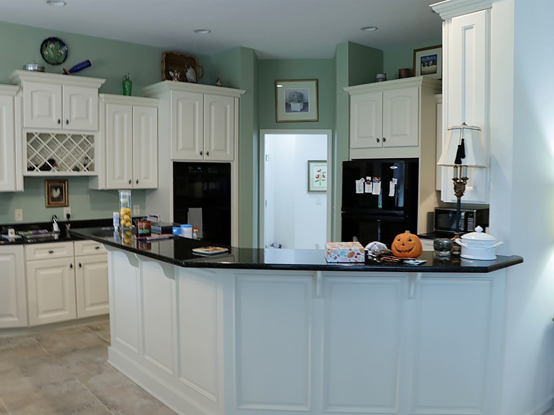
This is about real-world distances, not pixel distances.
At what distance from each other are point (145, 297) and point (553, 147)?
2753mm

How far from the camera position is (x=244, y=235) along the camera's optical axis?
5.74m

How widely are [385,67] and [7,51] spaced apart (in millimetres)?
3937

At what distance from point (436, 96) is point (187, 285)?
3.20m

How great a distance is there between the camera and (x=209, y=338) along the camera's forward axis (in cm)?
278

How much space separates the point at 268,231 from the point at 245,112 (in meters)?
3.25

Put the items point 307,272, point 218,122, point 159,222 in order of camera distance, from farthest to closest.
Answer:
1. point 218,122
2. point 159,222
3. point 307,272

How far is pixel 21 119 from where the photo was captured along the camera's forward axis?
14.7 feet

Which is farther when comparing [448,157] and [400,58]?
[400,58]

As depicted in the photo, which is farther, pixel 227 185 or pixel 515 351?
pixel 227 185

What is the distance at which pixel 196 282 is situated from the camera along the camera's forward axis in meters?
2.85

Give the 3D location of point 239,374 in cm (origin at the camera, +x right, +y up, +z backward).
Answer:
(-21, -91, -269)

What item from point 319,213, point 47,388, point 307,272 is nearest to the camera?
point 307,272

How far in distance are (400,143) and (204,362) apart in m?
3.01

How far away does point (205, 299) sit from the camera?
9.16ft

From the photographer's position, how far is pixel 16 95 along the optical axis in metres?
4.47

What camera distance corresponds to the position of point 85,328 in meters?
4.73

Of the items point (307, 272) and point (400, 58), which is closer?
point (307, 272)

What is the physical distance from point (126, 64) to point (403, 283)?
413cm

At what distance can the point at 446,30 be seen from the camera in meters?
2.89

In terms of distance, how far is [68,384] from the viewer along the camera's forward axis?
136 inches

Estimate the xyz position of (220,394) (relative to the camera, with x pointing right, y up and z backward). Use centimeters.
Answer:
(-31, -103, -272)

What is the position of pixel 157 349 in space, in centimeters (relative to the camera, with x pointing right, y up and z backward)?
(-78, -93, -324)
